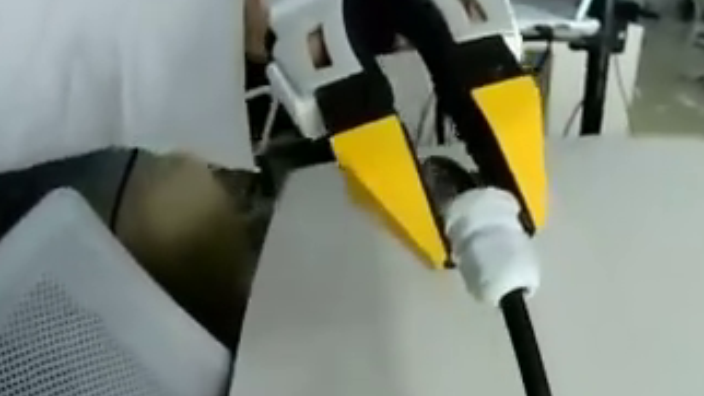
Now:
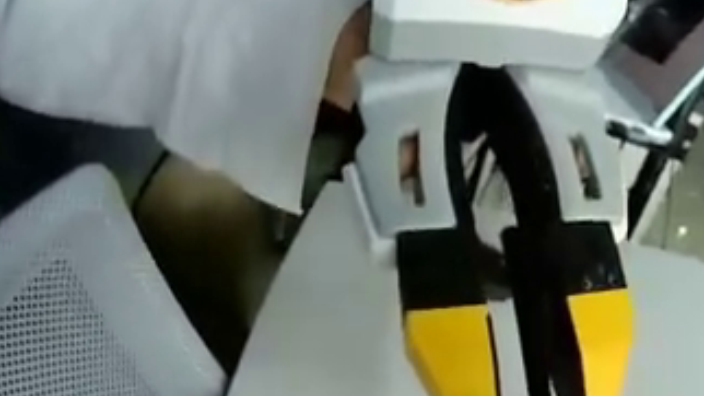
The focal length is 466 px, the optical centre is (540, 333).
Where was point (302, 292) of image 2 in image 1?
[286, 262]
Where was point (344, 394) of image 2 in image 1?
[343, 331]
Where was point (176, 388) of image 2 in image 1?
[180, 374]
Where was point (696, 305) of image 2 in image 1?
[675, 174]
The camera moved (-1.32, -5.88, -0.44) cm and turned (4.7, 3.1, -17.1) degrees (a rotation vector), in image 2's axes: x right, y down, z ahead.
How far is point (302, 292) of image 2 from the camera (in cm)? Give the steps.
Same point in image 1: (286, 262)
Lens distortion: too large to triangulate
Depth by eye: about 33.7 cm
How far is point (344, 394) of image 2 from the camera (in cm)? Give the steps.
Same point in image 1: (343, 331)
Lens distortion: too large to triangulate
Depth by eye: about 28.5 cm
